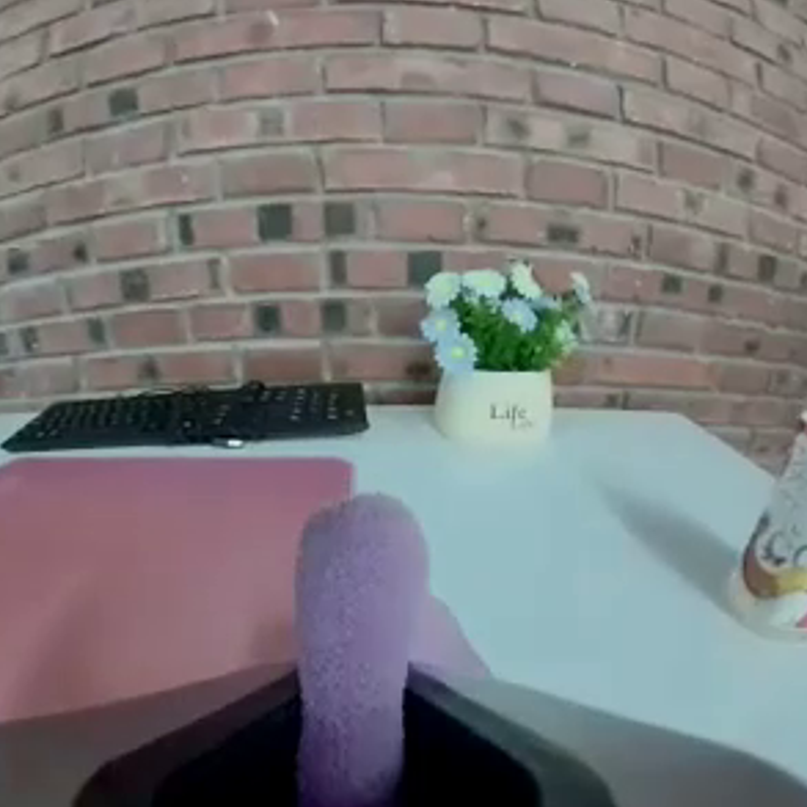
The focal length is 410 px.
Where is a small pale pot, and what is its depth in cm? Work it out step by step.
Position in the image: (483, 409)
Endpoints: (436, 409), (552, 409)
Apparent span = 552 - 436 = 116 px
Actual span ≈ 12.2 cm
Distance = focal length · actual span / apparent span = 410 · 12.2 / 116 = 43.1 cm
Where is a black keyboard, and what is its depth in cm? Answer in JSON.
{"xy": [331, 409], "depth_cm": 44.8}
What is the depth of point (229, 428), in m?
0.416
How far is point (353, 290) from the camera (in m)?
0.494
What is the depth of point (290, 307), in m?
0.502
